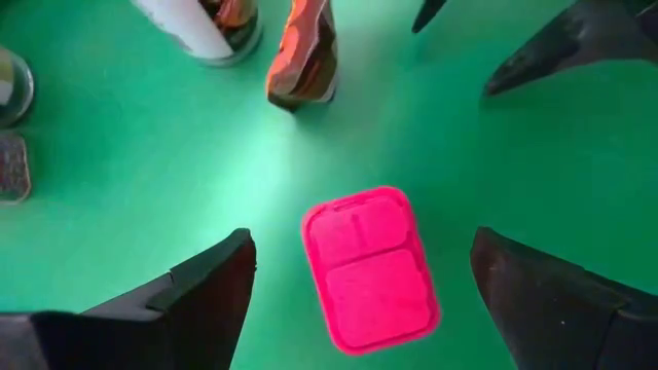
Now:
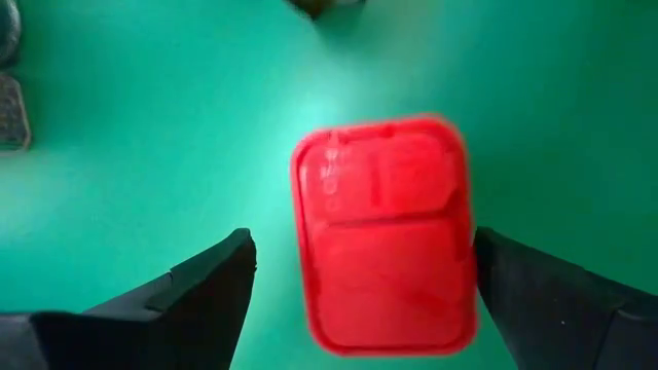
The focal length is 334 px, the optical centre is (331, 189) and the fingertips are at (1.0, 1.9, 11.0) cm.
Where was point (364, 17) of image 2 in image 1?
[329, 113]
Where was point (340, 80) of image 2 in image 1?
[312, 158]
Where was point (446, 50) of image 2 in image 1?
[388, 142]
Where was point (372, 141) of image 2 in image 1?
[353, 207]
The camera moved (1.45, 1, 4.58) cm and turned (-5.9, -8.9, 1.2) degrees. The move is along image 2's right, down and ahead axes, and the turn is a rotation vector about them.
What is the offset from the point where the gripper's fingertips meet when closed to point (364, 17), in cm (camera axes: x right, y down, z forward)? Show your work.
Match in image 1: (329, 113)
Lens distortion: small
Without the rotation = (329, 113) rotated by (5.9, 8.9, -1.2) degrees = (380, 74)
Parallax in y = 74 − 17 = 57 px
Pixels from centre = 74 − 189 = -115 px
Depth = (focal length × move down − pixels from centre × move ahead) / parallax = (334 × 1 − (-115) × 4.58) / 57 = (334 − (-526.7)) / 57 = 860.7 / 57 = 15.1 cm
Right of the camera = (x − centre x) × depth / focal length = (364 − 331) × 15.1 / 334 = 1.5 cm
Down from the camera = (y − centre y) × depth / focal length = (17 − 189) × 15.1 / 334 = -7.8 cm
Offset = (right, down, depth) − fingertips = (1.5, -7.8, 15.1) − (1.0, 1.9, 11.0) = (0.5, -9.7, 4.1) cm
If I closed now, would that point be between the fingertips? no
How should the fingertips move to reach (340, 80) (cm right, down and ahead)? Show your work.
Match in image 1: (312, 158)
Lens distortion: small
Without the rotation = (312, 158) rotated by (5.9, 8.9, -1.2) degrees = (363, 122)
Parallax in y = 122 − 80 = 42 px
Pixels from centre = 122 − 189 = -67 px
Depth = (focal length × move down − pixels from centre × move ahead) / parallax = (334 × 1 − (-67) × 4.58) / 42 = (334 − (-306.86)) / 42 = 640.86 / 42 = 15.3 cm
Right of the camera = (x − centre x) × depth / focal length = (340 − 331) × 15.3 / 334 = 0.4 cm
Down from the camera = (y − centre y) × depth / focal length = (80 − 189) × 15.3 / 334 = -5.0 cm
Offset = (right, down, depth) − fingertips = (0.4, -5.0, 15.3) − (1.0, 1.9, 11.0) = (-0.6, -6.9, 4.3) cm
If I closed now, would that point be between the fingertips? no
